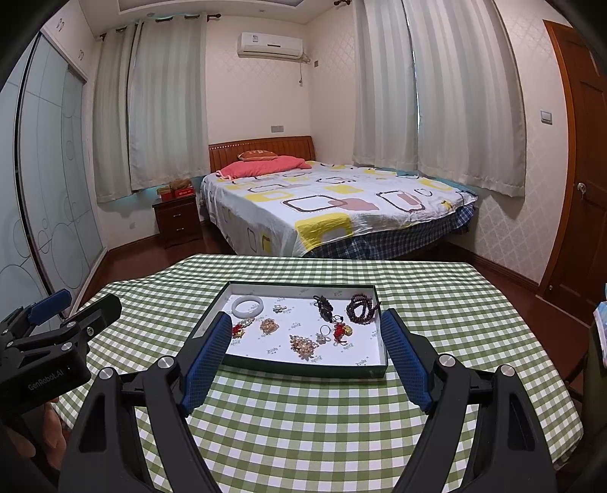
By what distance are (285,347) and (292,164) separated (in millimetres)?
2251

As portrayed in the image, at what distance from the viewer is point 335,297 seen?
0.50 m

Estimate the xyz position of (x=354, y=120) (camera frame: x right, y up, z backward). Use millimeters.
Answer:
(530, 1469, -2214)

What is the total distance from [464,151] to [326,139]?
185.0cm

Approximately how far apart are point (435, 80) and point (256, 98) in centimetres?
208.8

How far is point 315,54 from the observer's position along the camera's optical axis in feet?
7.46

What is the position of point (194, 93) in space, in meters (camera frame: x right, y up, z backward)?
(-1.228, 1.757, -1.886)

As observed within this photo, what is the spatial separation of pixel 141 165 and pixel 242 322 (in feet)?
7.84

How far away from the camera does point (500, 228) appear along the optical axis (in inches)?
49.22

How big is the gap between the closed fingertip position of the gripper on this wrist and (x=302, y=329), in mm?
312

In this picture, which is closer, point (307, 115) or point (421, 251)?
point (421, 251)

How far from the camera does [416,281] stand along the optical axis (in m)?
0.55

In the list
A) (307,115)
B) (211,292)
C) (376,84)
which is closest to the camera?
(211,292)

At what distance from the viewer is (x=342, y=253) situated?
83.6 centimetres

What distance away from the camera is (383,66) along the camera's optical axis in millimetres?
1523

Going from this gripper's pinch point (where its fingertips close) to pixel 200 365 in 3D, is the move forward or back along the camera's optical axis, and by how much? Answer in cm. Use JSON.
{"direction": "back", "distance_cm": 4.8}

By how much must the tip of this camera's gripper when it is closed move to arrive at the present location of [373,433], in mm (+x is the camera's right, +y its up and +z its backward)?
(87, -197, -98)

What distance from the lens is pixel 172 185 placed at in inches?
80.96

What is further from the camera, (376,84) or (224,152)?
(224,152)

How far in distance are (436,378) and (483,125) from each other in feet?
5.88

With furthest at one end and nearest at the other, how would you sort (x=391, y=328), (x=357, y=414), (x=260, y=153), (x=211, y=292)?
1. (x=260, y=153)
2. (x=211, y=292)
3. (x=357, y=414)
4. (x=391, y=328)

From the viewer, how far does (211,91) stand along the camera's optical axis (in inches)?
81.58

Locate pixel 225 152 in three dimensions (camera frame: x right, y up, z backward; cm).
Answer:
(-92.6, 117.1, -238.7)

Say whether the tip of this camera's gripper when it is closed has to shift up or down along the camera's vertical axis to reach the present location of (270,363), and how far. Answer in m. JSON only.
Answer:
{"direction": "down", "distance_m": 0.125}

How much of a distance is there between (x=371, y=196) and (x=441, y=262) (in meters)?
0.57

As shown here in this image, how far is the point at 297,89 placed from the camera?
8.487ft

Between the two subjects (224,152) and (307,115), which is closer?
(224,152)
